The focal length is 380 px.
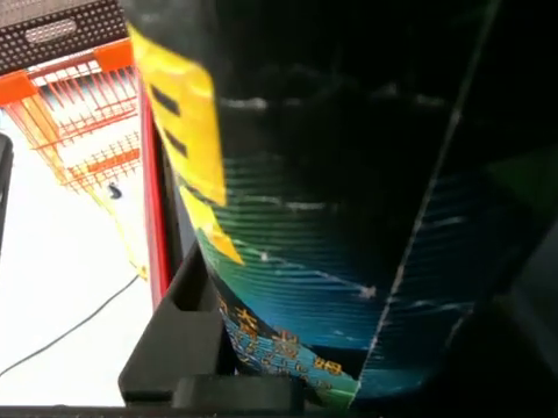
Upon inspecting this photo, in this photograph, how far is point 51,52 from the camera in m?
0.633

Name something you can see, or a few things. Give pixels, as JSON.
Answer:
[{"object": "orange shopping cart", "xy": [71, 105]}]

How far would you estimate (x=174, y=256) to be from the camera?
7.81 inches

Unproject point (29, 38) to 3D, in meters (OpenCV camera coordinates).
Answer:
(-0.394, -0.270, 0.608)

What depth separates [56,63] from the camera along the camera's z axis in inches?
25.44

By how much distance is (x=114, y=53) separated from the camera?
26.34 inches

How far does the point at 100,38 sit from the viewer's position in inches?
25.29

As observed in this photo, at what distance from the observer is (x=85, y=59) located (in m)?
0.659

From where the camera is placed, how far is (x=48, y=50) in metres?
0.628

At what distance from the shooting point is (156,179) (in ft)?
0.753
